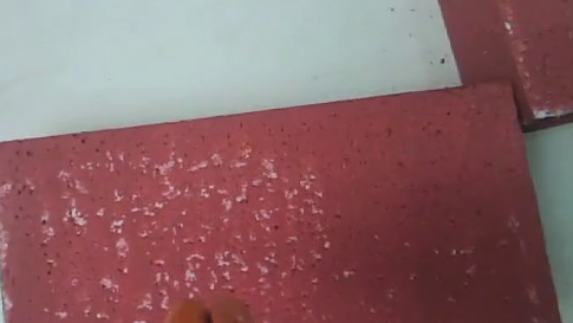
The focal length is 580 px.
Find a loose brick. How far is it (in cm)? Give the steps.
Position in the image: (264, 252)
Edges: (3, 287), (539, 222)
Span in the image = sqrt((539 - 3)^2 + (287 - 222)^2) = 540 px
Actual span ≈ 23.5 cm
Distance from the camera = focal length * actual span / span in the image = 580 * 23.5 / 540 = 25.2 cm
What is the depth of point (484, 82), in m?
0.301
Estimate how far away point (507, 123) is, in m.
0.268
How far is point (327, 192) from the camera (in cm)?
25.7
